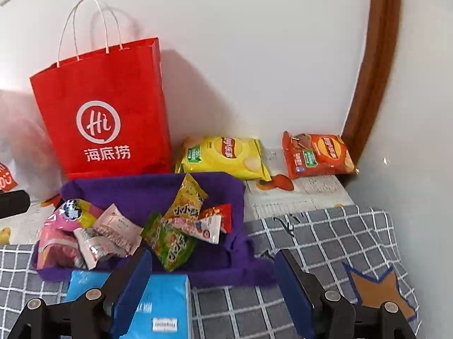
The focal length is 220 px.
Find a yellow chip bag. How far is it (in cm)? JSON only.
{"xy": [223, 159], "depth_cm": 43.1}
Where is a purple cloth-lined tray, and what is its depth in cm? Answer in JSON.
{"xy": [145, 187], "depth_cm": 40.5}
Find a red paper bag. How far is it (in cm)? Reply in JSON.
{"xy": [106, 113], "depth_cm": 30.9}
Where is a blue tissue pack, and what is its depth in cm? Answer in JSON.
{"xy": [158, 312], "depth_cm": 20.2}
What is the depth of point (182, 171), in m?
0.422
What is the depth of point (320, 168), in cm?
45.2
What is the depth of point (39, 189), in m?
0.363
